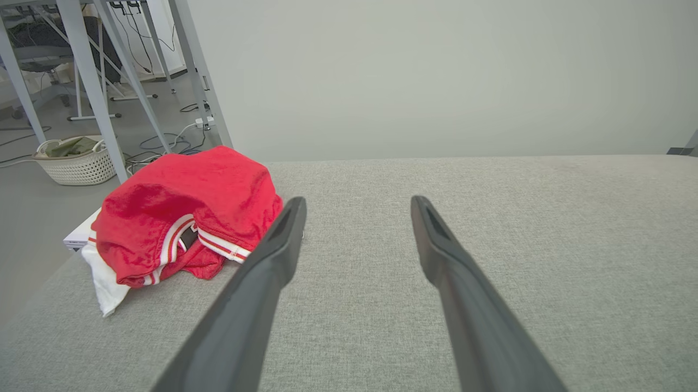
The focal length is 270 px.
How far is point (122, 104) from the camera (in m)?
2.054
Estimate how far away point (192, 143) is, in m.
1.408
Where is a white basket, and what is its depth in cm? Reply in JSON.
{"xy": [73, 160], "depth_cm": 100.5}
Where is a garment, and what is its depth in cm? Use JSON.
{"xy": [185, 212], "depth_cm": 27.6}
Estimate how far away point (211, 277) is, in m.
0.264
